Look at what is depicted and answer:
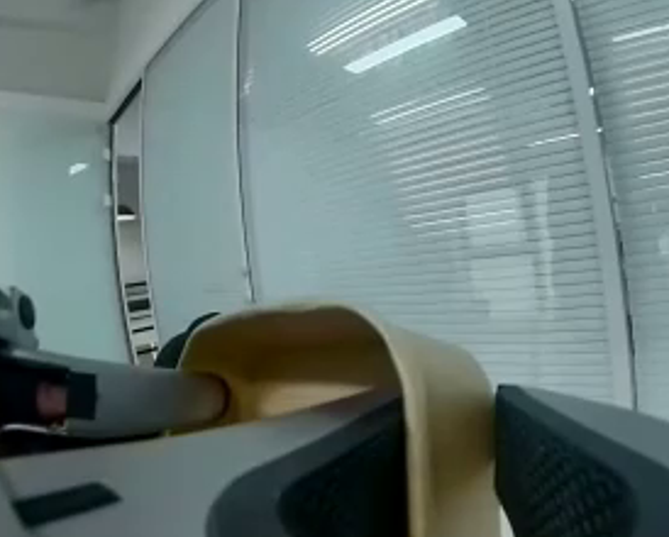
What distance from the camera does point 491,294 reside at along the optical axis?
697 millimetres

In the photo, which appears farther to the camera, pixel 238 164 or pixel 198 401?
pixel 238 164

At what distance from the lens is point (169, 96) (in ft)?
5.673

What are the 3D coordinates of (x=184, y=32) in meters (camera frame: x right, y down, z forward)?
(-0.786, -1.060, 1.617)

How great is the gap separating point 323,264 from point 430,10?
0.702 metres

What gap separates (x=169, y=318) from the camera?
1931mm

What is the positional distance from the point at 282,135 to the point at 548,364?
0.954 meters

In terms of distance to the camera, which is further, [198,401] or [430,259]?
[430,259]

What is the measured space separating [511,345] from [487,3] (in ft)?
2.375

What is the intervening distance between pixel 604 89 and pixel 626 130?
0.285 ft

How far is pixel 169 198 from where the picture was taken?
1761 mm

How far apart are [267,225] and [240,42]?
68.2 centimetres

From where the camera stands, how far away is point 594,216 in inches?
19.42

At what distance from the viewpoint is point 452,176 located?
721mm

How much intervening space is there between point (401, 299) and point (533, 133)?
18.91 inches

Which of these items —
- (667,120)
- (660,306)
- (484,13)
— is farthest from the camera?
(484,13)

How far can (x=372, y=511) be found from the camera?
8.1 centimetres

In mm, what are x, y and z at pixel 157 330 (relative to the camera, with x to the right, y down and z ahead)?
(-974, 344, 2112)

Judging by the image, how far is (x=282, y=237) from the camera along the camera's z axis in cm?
116.1

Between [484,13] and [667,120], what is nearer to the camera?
[667,120]

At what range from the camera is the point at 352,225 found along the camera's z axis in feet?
3.112

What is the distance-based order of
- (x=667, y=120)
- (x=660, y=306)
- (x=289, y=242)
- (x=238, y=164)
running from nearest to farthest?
1. (x=667, y=120)
2. (x=660, y=306)
3. (x=289, y=242)
4. (x=238, y=164)

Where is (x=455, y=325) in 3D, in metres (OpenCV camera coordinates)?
(0.253, 0.130, 0.773)
